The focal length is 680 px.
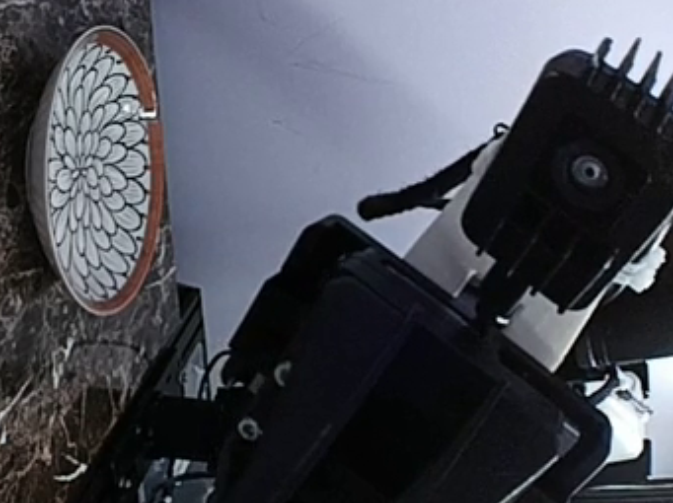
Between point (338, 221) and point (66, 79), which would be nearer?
point (338, 221)

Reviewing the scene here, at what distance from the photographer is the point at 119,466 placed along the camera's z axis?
0.548 m

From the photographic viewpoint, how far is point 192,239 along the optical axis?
790 millimetres

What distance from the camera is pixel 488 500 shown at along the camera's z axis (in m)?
0.142

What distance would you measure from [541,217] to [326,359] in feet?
0.180

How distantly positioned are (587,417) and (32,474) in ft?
1.259

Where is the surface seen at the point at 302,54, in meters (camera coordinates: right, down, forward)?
(-0.032, -0.208, 0.696)

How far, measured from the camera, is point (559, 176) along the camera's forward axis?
130mm

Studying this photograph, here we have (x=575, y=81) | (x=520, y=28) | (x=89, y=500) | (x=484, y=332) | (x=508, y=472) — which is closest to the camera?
(x=575, y=81)

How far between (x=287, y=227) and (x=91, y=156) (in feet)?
1.075

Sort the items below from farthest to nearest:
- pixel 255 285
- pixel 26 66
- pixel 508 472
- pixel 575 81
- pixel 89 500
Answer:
1. pixel 255 285
2. pixel 89 500
3. pixel 26 66
4. pixel 508 472
5. pixel 575 81

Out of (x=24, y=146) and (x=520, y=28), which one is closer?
(x=24, y=146)

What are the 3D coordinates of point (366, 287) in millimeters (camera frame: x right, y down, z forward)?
(7, 8, 161)

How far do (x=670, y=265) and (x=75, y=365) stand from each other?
420 millimetres

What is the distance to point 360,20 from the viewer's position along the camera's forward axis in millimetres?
680

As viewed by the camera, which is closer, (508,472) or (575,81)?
(575,81)

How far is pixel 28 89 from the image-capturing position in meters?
0.397

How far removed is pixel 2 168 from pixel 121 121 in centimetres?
15.5

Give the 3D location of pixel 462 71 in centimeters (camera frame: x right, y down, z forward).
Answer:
(13.7, -18.7, 69.4)

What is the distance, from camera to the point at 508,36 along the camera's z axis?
67.6cm

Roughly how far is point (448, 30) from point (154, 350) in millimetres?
449

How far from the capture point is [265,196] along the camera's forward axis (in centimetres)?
76.3

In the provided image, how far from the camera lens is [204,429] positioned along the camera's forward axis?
24.21 inches
